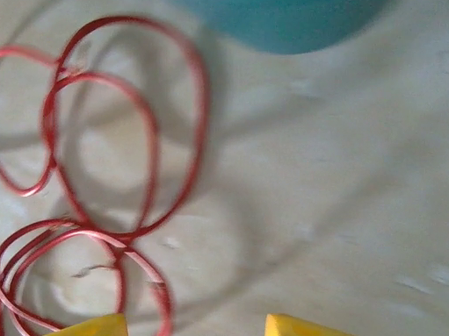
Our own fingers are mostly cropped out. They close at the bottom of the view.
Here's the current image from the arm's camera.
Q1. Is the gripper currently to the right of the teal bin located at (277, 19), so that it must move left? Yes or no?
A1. no

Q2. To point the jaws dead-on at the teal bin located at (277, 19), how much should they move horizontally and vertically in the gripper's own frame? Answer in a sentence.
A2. The alignment correction needed for the teal bin located at (277, 19) in gripper coordinates is 3.1 cm right and 7.8 cm up.

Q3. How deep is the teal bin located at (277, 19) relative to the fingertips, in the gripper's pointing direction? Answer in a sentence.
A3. For the fingertips to be even with the teal bin located at (277, 19), the arm must advance 7.7 cm.

